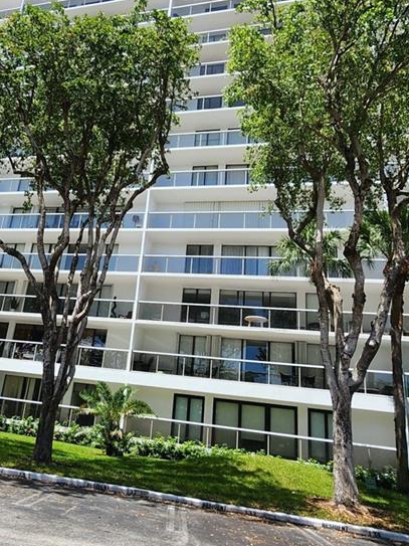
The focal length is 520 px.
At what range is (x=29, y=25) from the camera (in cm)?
1571

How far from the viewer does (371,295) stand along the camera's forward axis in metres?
28.3

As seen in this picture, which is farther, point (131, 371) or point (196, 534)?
point (131, 371)

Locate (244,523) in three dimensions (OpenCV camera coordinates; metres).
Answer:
(0.77, 5.52, 12.50)

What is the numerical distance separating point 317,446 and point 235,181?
14757mm

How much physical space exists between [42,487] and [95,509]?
102 inches

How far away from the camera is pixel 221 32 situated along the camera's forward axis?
118 feet

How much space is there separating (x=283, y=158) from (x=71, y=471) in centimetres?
1208

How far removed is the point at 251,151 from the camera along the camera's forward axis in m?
19.1

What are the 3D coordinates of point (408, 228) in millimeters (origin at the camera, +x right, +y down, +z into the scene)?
(7756, -1855, 22154)

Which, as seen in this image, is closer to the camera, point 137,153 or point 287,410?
point 137,153

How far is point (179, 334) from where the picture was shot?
29.5 meters

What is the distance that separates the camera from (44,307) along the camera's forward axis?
53.5 ft

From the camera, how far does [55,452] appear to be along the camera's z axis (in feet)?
62.7

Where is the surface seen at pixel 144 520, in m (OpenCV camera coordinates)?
(-1.30, 4.92, 10.89)

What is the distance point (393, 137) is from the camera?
1855cm

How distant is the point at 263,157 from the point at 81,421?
56.2 feet

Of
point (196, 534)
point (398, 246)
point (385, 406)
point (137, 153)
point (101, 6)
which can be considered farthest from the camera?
point (101, 6)

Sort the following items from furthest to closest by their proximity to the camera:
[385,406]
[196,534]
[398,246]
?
[385,406], [398,246], [196,534]

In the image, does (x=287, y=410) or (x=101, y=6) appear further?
(x=101, y=6)

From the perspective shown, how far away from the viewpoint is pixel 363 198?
17.0m

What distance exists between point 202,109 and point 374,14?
19.9 metres

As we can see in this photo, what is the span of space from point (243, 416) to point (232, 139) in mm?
16422
